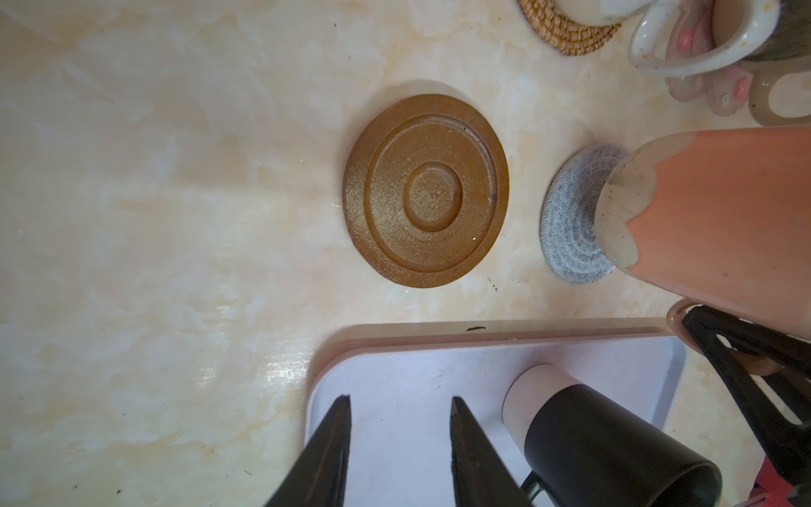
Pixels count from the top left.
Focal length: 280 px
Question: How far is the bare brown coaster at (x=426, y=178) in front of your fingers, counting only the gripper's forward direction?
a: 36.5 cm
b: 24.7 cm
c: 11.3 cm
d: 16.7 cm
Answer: c: 11.3 cm

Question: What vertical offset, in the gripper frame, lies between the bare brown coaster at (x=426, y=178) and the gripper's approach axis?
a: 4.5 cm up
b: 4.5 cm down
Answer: a: 4.5 cm up

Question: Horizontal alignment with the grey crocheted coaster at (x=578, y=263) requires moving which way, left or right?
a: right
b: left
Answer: a: right

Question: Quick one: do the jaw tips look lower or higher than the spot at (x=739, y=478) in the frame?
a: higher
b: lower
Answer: a: higher

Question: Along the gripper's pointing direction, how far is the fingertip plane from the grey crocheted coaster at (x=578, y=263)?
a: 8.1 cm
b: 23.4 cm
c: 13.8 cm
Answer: c: 13.8 cm

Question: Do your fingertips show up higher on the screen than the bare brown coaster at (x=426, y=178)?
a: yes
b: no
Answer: b: no

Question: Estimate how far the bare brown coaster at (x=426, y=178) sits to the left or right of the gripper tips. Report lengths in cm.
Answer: 1.8 cm right.

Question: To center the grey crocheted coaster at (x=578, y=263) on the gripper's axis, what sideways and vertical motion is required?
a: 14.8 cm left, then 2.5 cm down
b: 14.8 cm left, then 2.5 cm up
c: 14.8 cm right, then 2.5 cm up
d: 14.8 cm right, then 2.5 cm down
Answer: d: 14.8 cm right, then 2.5 cm down

